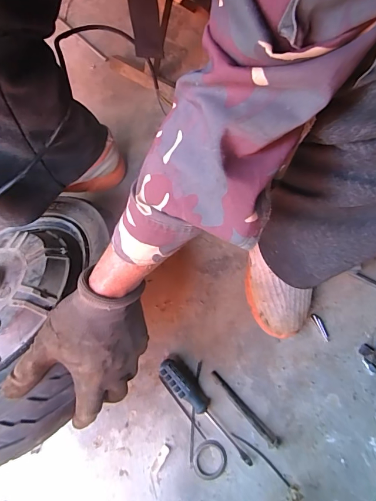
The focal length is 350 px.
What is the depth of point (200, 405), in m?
0.520
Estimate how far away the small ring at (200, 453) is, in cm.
52.8
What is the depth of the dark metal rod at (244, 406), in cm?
54.6
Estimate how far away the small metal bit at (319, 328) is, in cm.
58.9
